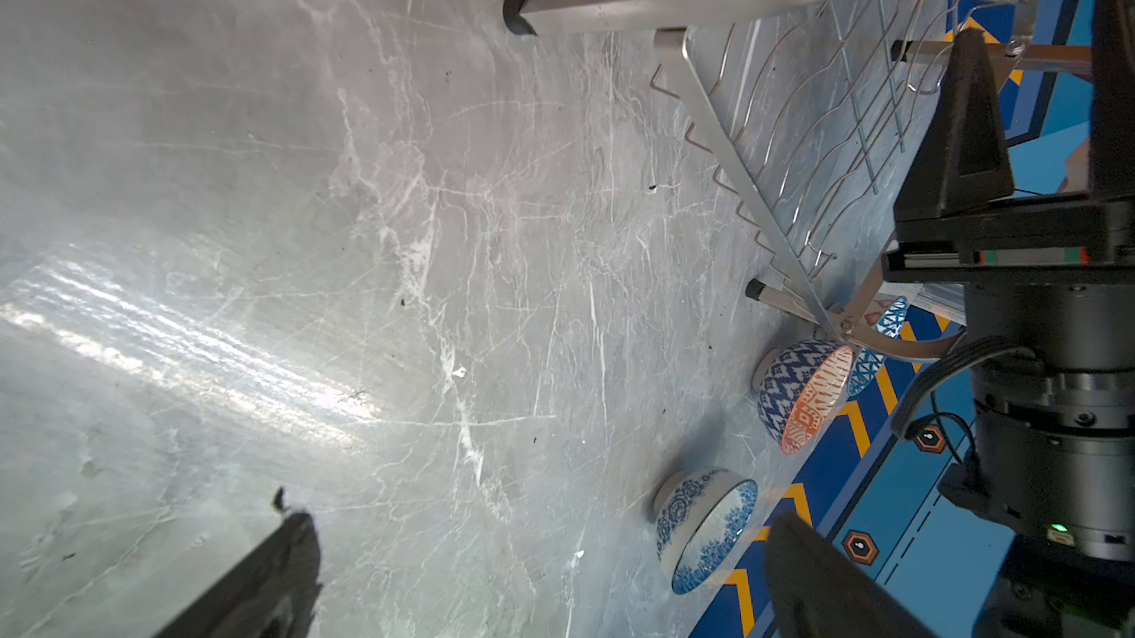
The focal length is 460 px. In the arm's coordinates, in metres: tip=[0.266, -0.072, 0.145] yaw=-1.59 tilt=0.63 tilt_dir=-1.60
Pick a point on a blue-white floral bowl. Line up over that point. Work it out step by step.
Blue-white floral bowl: pixel (706, 500)
Where the gripper would land: (347, 278)
Offset right in the picture ≈ 0.240 m
Offset up in the picture ≈ -0.253 m
Picture right, in the arm's axes = (cos(yaw), sin(yaw)) = (cos(-1.59), sin(-1.59)) = (-0.019, -1.000)
Picture up, in the arm's axes = (-sin(yaw), cos(yaw)) = (1.000, -0.019)
Move = offset right * picture right + offset up * picture up = 0.240 * (-0.019, -1.000) + (-0.253) * (1.000, -0.019) = (-0.258, -0.235) m
New position = tip + move = (0.266, -0.072) + (-0.258, -0.235) = (0.008, -0.307) m
Distance to move = sqrt((-0.258)^2 + (-0.235)^2) = 0.349 m
Lined up already (within 0.02 m)? 0.349 >= 0.02, so no
